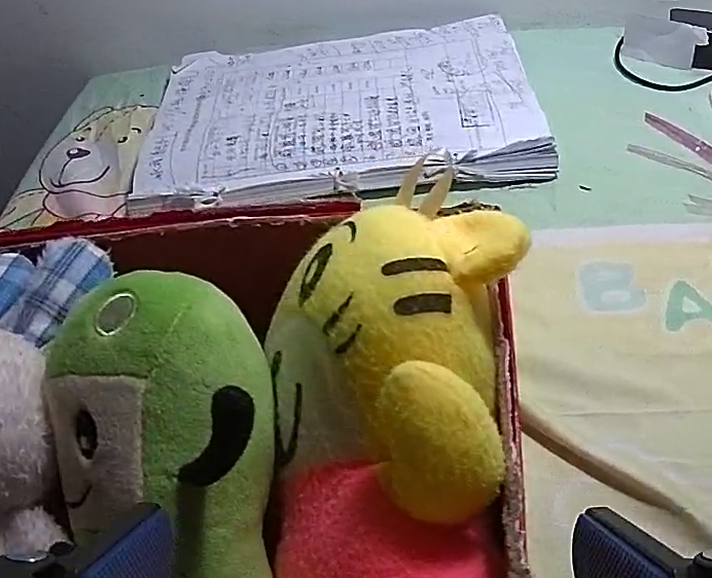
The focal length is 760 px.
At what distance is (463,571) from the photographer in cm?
19.8

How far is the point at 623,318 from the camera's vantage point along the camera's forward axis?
40.0 cm

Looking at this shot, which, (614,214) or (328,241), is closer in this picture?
(328,241)

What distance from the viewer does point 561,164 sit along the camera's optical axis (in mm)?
500

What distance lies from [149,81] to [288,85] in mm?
151

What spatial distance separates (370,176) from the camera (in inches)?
19.40

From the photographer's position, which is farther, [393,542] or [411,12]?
[411,12]

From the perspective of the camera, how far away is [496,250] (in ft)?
0.726

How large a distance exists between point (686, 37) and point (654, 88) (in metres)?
0.059

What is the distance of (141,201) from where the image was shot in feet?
1.645

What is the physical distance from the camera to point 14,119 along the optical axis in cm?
73.0

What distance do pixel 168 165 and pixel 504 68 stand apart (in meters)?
0.262

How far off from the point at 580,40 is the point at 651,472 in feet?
1.361

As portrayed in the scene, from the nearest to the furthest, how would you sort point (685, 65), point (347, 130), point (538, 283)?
point (538, 283) → point (347, 130) → point (685, 65)

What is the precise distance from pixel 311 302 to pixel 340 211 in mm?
71

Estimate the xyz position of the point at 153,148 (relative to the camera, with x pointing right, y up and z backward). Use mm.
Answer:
(-146, 102, -539)

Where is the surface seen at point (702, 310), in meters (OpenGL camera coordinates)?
(0.190, -0.010, -0.395)

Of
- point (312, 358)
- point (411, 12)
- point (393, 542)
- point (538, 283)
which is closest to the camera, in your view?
point (393, 542)

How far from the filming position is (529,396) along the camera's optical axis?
373mm

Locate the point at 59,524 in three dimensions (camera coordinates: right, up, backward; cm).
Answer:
(-9.3, -7.2, -22.1)

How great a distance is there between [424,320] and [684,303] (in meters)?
0.248

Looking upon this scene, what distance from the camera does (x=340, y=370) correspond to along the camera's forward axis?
21.9 centimetres

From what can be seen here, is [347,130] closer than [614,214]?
No
